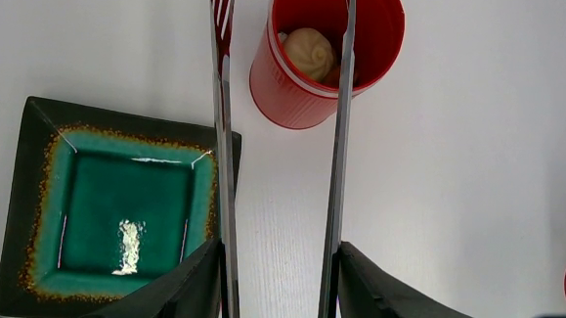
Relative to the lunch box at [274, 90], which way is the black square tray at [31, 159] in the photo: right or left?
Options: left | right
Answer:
left
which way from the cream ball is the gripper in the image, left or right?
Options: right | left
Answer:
left
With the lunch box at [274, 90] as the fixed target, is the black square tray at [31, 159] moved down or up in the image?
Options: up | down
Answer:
up
